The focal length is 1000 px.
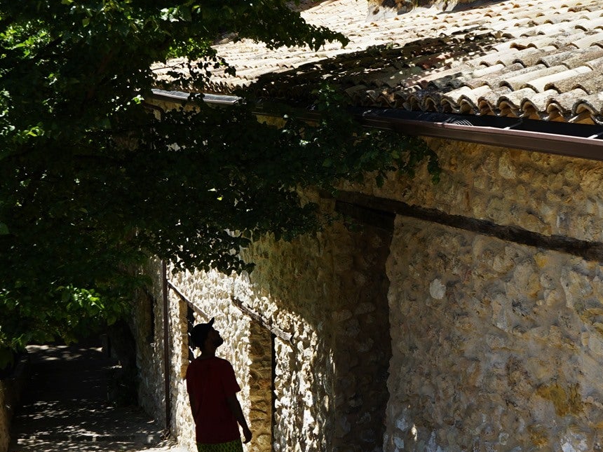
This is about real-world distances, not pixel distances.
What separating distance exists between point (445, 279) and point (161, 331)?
8.02 m

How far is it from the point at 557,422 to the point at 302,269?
11.5 feet

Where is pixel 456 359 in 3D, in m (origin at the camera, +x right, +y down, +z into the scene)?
(0.89, 0.76, 5.71)

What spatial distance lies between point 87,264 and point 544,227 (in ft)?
7.87

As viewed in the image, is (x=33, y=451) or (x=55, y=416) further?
(x=55, y=416)

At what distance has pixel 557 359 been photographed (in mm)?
4831

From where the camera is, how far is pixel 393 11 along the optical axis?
44.0 ft

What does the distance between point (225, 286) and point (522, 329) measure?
5568mm

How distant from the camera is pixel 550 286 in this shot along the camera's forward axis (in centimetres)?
485

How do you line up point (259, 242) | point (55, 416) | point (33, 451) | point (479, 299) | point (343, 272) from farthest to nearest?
point (55, 416), point (33, 451), point (259, 242), point (343, 272), point (479, 299)

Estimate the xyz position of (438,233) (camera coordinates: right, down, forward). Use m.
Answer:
(0.81, 0.04, 5.88)

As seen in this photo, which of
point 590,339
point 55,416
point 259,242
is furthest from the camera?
point 55,416

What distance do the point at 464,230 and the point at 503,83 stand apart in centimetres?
108

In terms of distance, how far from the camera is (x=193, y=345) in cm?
750

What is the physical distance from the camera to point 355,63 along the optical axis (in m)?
6.88

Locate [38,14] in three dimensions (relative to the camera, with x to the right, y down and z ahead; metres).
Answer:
(-1.33, -1.08, 5.11)

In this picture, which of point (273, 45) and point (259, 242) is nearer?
point (273, 45)

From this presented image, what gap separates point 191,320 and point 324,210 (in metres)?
5.24

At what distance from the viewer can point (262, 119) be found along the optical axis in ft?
26.0

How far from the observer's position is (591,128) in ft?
13.2

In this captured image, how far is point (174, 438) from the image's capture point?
41.4 ft

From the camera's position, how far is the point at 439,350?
5.91 metres

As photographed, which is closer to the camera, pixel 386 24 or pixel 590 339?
pixel 590 339
